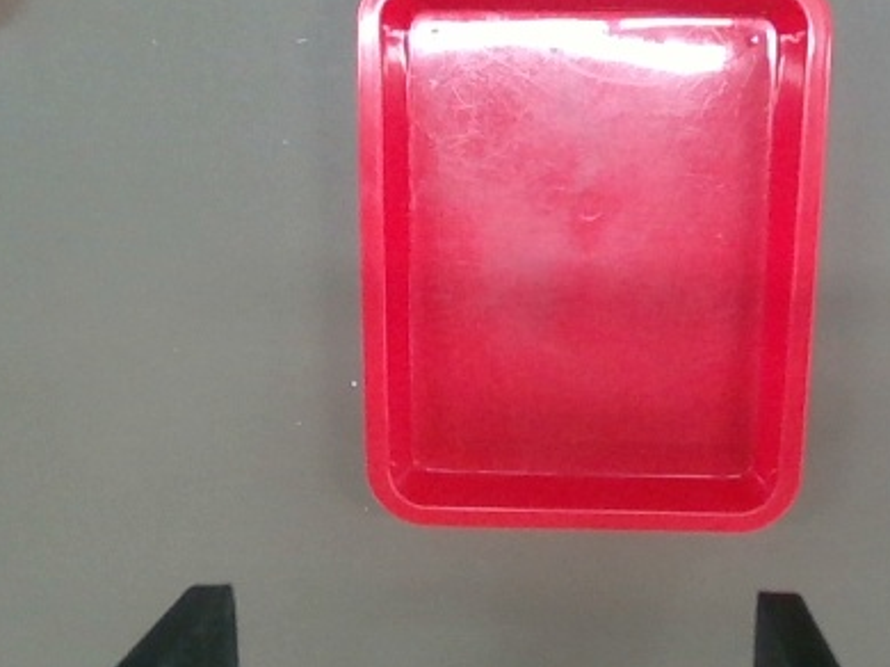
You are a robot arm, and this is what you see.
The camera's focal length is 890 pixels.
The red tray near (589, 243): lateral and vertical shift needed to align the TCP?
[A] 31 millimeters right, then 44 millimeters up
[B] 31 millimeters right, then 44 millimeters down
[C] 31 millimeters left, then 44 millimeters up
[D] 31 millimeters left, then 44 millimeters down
[A]

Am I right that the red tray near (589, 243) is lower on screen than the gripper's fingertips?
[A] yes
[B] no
[B]

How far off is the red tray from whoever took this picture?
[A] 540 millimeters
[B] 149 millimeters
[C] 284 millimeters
[A]

